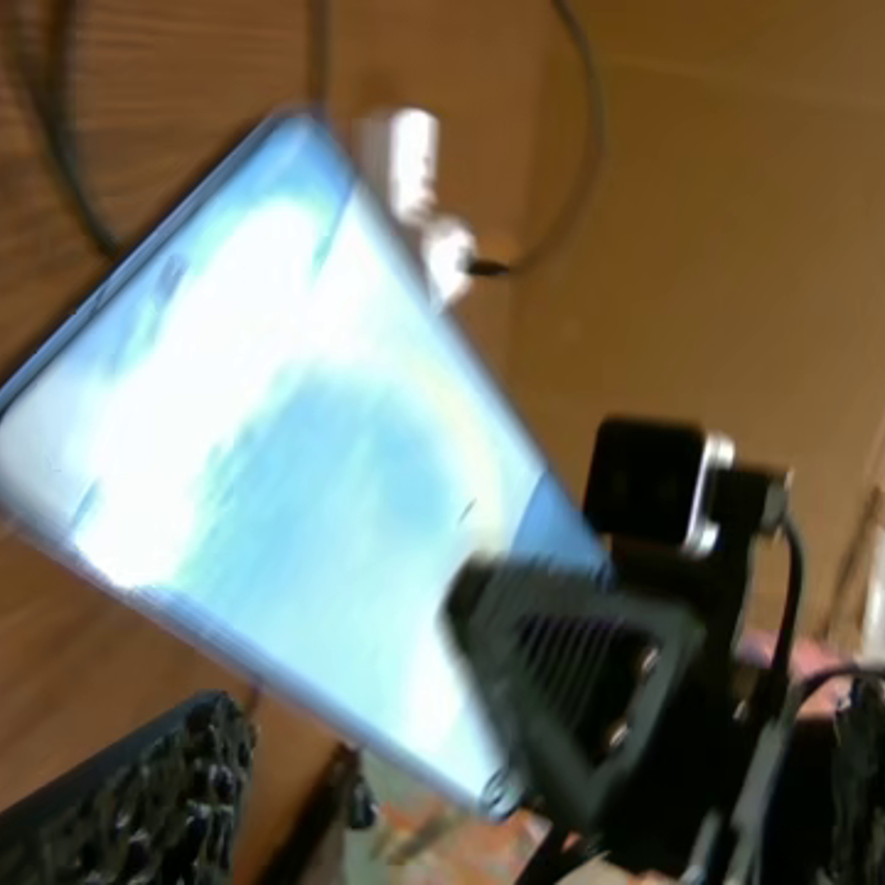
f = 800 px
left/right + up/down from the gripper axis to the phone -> left: 1.8 inches, up: 0.7 inches
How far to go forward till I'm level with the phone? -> approx. 1.6 inches
